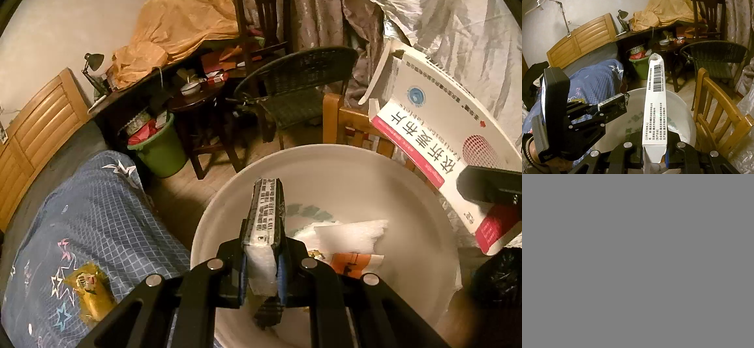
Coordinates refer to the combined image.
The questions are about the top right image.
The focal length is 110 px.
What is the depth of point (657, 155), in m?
0.08
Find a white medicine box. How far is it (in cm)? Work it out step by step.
Pixel: (654, 102)
Edges: (643, 116), (666, 116)
Apparent size = 666 − 643 = 23 px
Physical size ≈ 2.0 cm
Distance = focal length × physical size / apparent size = 110 × 2.0 / 23 = 9.6 cm
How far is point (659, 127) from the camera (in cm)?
8.8
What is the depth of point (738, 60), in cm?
49.2
